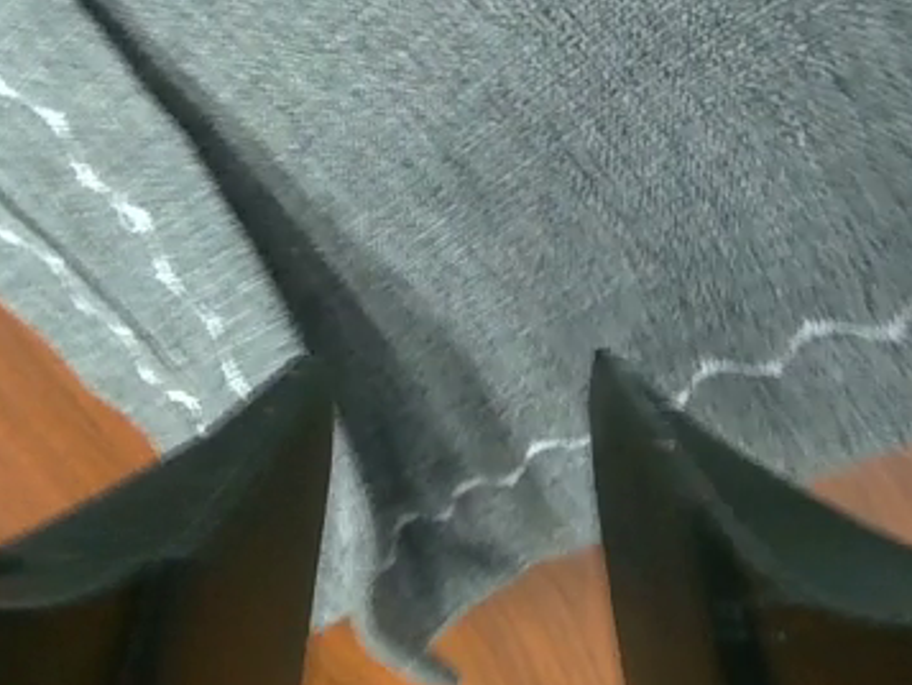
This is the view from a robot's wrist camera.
Q: By how much, and which way, is the cloth at pixel x=744, y=8 off to the side of the gripper, in millimetres?
A: 40 mm to the right
Q: The cloth at pixel x=744, y=8: still ahead of the fingertips after they advance 70 mm in the direction they face? Write 1 for yes and 0 for no.
A: 0
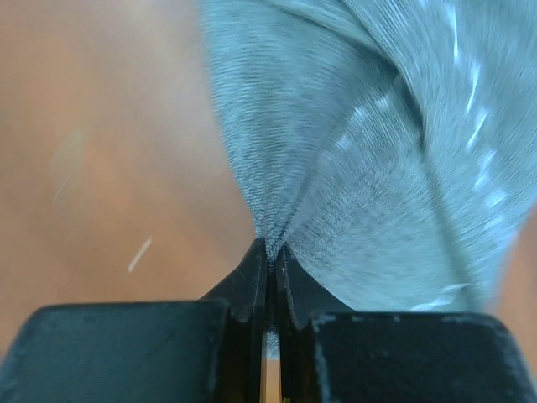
Q: By how much, and which way, is the cloth at pixel x=377, y=119 off to the side of the gripper, in millimetres?
A: 43 mm to the right
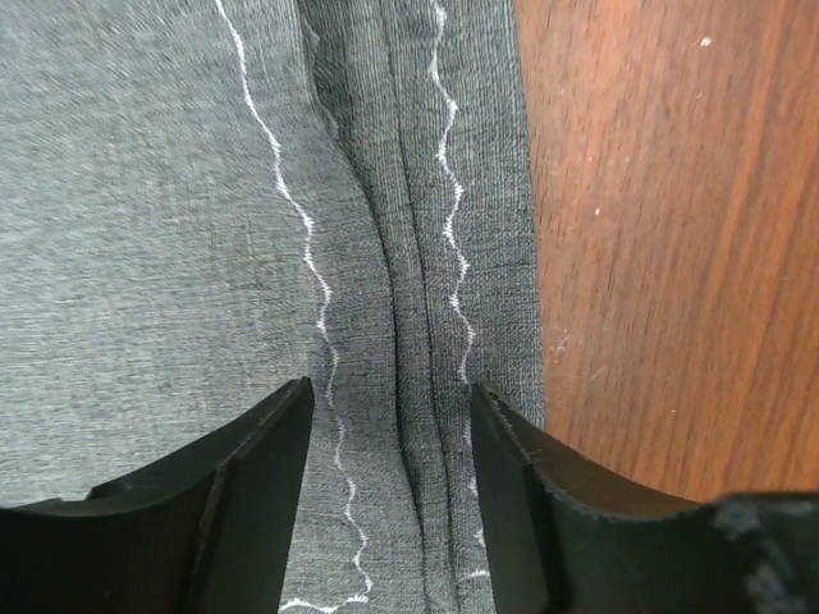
Q: By how much, and which way, is the cloth at pixel x=260, y=195 off to the side of the gripper, in millimetres?
A: 36 mm to the left
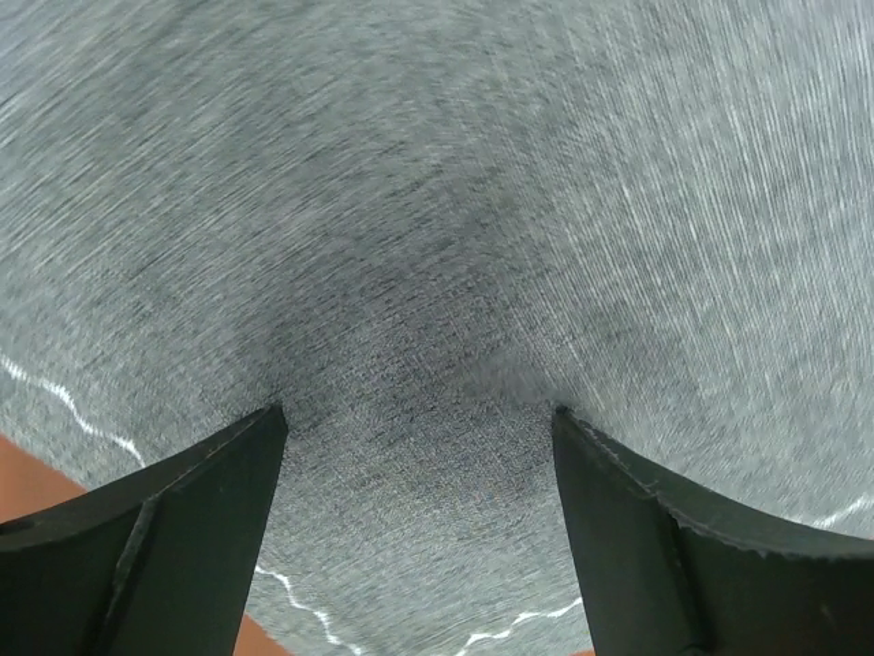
Q: By how much, and which way, is the cloth at pixel x=419, y=224 off to the side of the gripper, in millimetres?
A: 2 mm to the right
